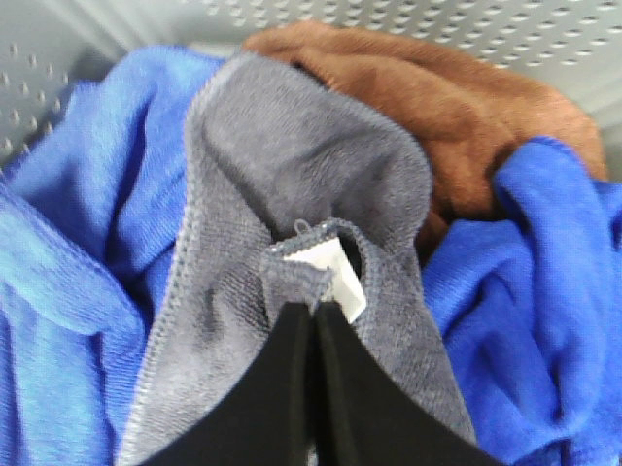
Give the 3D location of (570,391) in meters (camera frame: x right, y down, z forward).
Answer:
(0.083, 0.057, 0.153)

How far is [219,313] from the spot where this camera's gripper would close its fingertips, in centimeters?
4.1

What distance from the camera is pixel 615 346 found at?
176 mm

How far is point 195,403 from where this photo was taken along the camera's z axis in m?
0.16

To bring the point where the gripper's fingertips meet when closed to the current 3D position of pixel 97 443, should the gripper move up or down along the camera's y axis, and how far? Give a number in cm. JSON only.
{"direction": "down", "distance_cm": 5.1}

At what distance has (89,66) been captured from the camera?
0.655 ft

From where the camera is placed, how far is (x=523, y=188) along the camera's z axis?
0.18m

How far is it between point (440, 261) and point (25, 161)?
0.15 meters

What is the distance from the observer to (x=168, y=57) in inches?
6.98

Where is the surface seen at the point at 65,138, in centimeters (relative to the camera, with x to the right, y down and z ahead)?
(-8.4, -2.5, 16.7)

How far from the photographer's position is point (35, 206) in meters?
0.16

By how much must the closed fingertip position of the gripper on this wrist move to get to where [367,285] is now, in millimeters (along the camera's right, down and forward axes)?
(17, -10, 20)

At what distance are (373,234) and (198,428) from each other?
103 mm

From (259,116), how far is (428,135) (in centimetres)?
8.5

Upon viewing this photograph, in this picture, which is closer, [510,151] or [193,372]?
[193,372]

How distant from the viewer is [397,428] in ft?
0.22

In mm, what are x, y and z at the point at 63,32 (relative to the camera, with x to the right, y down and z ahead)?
(-91, -67, 179)

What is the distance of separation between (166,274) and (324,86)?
96mm

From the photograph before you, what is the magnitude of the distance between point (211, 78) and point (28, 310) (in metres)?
0.10

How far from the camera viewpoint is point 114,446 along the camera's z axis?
176 mm

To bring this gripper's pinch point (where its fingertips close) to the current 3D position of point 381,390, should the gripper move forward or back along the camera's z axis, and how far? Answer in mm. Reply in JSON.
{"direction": "back", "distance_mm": 42}

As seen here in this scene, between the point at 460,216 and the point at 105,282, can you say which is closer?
the point at 105,282

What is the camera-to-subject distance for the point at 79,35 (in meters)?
0.19

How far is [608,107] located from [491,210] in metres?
0.07

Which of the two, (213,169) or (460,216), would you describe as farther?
(460,216)
